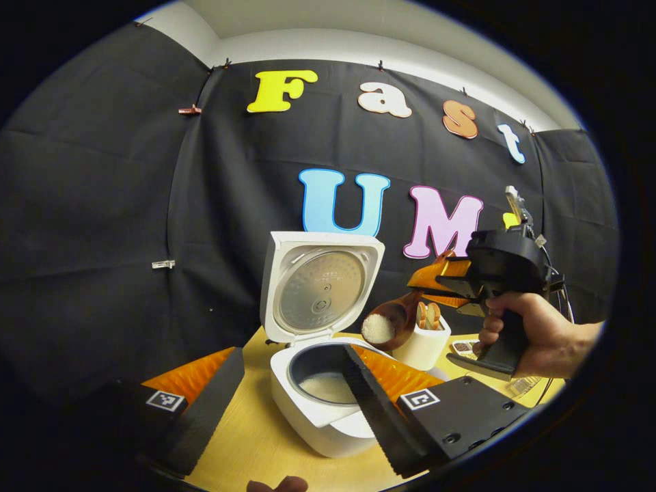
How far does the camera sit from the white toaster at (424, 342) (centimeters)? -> around 50.4 cm
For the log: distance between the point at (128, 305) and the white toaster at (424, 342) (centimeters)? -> around 94.6 cm
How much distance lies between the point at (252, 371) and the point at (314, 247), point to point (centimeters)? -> around 42.2 cm
